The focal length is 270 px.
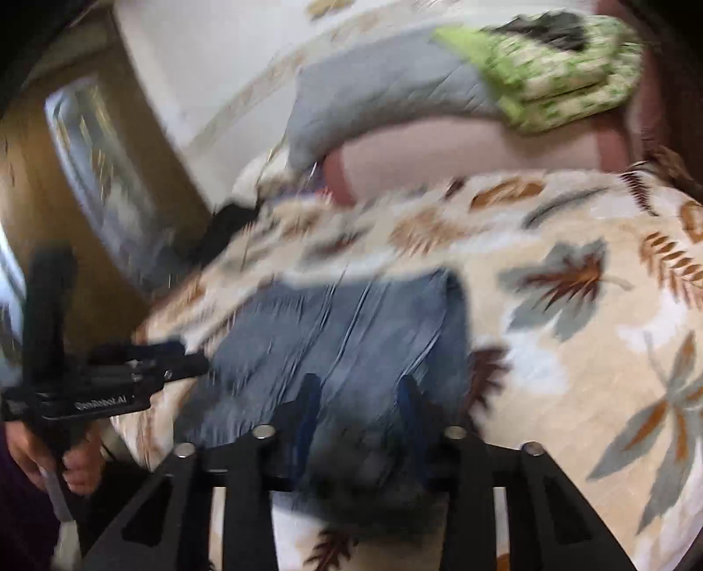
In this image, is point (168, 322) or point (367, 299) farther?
point (168, 322)

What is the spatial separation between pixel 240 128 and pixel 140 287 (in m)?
0.86

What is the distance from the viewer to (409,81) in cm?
42.6

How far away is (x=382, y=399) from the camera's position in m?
0.16

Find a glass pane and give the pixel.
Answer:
(101, 176)

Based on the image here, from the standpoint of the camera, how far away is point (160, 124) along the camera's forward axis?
87.6 centimetres

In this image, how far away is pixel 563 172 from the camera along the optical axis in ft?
1.23

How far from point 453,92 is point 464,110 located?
0.05 m

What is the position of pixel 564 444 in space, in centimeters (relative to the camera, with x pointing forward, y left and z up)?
(11.7, -13.2, -8.5)

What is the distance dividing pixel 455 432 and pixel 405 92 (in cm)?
63.9

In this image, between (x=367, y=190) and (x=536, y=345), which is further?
(x=367, y=190)

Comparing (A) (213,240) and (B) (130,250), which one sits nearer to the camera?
(A) (213,240)

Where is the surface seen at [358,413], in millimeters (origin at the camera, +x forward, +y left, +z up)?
(161, -1, -65)

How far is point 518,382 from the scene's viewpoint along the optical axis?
169 millimetres

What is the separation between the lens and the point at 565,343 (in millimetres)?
169

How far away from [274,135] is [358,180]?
58.5 cm

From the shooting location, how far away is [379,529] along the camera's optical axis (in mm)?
120

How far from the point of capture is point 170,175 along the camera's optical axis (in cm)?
101.2
